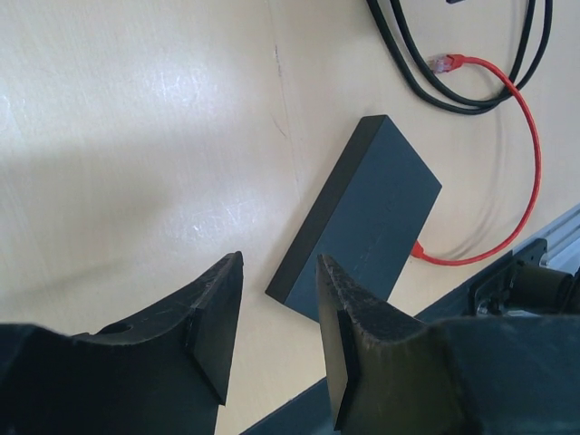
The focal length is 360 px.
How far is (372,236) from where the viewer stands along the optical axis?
0.903 feet

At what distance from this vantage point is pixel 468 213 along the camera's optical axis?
0.397m

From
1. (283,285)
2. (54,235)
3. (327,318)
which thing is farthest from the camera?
(283,285)

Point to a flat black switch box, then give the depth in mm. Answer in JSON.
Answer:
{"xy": [367, 218], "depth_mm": 269}

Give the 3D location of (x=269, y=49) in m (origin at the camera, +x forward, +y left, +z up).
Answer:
(0.227, 0.015, 0.112)

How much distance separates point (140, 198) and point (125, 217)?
0.013m

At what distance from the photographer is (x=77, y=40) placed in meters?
0.169

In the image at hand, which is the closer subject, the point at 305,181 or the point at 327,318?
the point at 327,318

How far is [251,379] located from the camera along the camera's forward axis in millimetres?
259

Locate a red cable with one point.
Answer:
(538, 155)

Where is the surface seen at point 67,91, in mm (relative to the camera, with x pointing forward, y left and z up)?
(170, 109, 63)

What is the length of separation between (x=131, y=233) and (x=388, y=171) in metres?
0.187

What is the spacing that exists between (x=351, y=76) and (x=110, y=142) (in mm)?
178

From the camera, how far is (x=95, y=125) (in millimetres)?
179

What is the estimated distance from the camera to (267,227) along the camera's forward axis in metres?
0.247

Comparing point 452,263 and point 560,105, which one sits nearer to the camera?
point 452,263

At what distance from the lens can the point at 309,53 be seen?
0.245 meters

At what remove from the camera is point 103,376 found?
0.048m

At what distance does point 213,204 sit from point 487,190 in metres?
0.337
